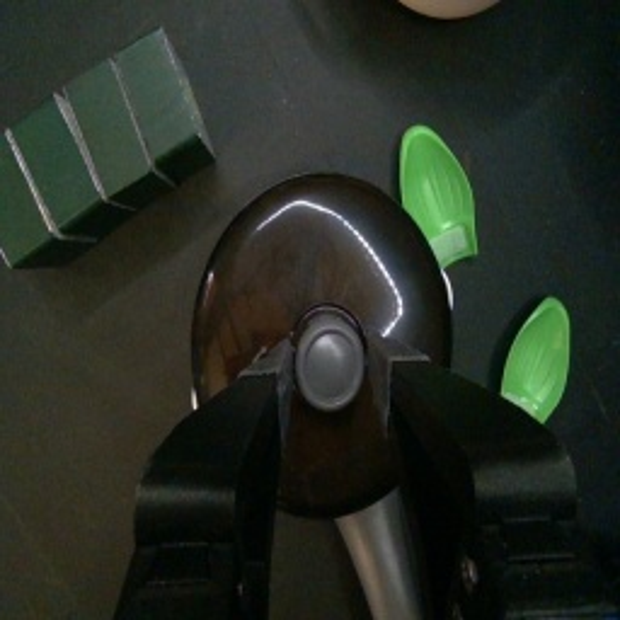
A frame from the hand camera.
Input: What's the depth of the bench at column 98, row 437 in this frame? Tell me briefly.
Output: The range from the camera to the bench at column 98, row 437 is 22.1 centimetres.
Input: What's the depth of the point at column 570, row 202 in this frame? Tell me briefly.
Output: The range from the camera to the point at column 570, row 202 is 22.7 centimetres.
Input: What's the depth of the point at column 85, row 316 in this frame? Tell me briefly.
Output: The range from the camera to the point at column 85, row 316 is 21.8 centimetres.
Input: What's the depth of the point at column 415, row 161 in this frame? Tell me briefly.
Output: The range from the camera to the point at column 415, row 161 is 21.6 centimetres.
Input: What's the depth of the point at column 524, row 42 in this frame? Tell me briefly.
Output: The range from the camera to the point at column 524, row 42 is 22.3 centimetres.
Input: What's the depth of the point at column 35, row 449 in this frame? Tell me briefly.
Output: The range from the camera to the point at column 35, row 449 is 21.9 centimetres.
